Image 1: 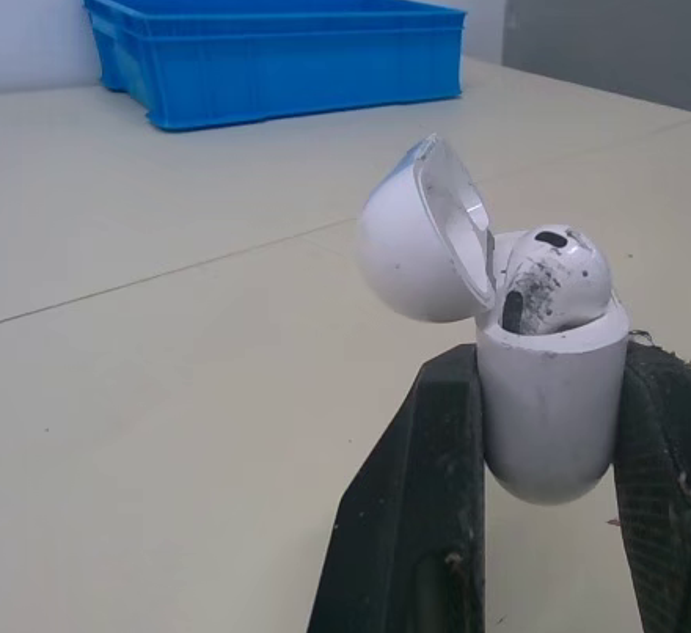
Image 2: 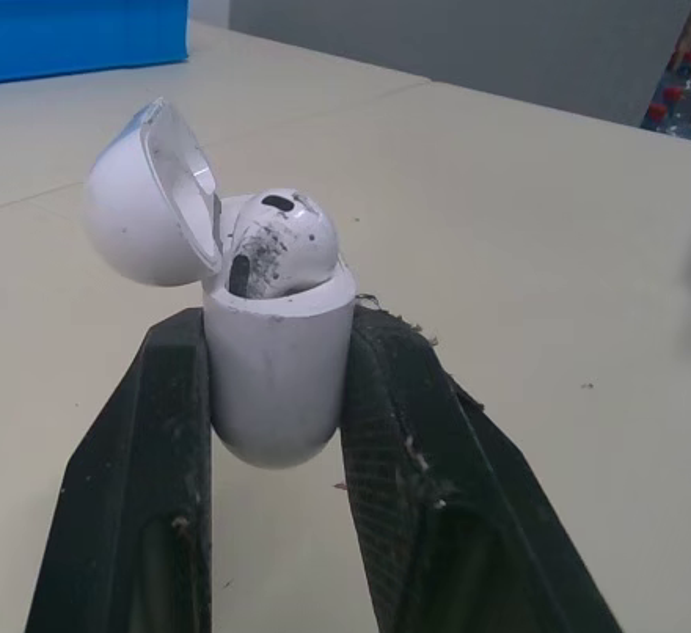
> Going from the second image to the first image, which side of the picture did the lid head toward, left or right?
right
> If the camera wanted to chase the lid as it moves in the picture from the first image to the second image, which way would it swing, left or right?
left
